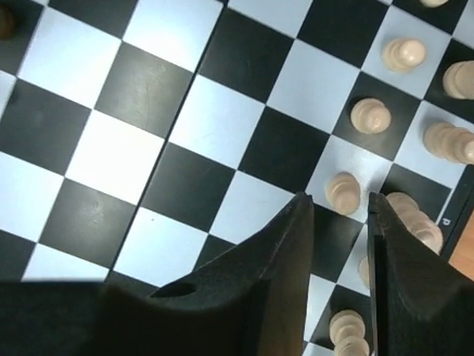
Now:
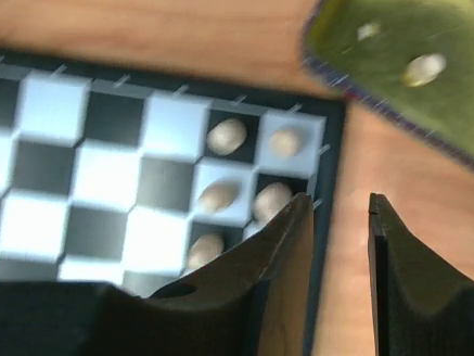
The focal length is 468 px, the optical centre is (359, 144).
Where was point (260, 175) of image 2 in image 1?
[455, 47]
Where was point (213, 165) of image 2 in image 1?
[406, 16]
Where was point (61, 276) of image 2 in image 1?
[193, 93]
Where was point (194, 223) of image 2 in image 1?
[365, 76]
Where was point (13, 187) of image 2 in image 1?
out of view
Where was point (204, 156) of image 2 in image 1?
[399, 2]
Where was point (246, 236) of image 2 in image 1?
[418, 112]
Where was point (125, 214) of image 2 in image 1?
[288, 42]
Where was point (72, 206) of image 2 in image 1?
[228, 12]
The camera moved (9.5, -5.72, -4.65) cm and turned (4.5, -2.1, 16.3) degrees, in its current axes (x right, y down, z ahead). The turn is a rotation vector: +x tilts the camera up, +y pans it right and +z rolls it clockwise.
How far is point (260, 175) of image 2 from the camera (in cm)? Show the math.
Same point in image 1: (455, 47)
Lens distortion: small
Without the rotation = (455, 47) rotated by (-4.5, 2.1, -16.3) degrees = (445, 59)
Parallax in x = 445 - 260 = 185 px
Pixels from centre = 445 - 359 = 86 px
Depth = (focal length * move right - pixels from centre * move ahead) / parallax = (468 * 9.5 - 86 * (-4.65)) / 185 = (4446 - (-399.9)) / 185 = 4845.9 / 185 = 26.2 cm
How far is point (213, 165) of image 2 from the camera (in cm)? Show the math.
Same point in image 1: (406, 16)
Lens distortion: small
Without the rotation = (406, 16) rotated by (-4.5, 2.1, -16.3) degrees = (390, 44)
Parallax in x = 390 - 213 = 177 px
Pixels from centre = 390 - 359 = 31 px
Depth = (focal length * move right - pixels from centre * move ahead) / parallax = (468 * 9.5 - 31 * (-4.65)) / 177 = (4446 - (-144.15)) / 177 = 4590.15 / 177 = 25.9 cm
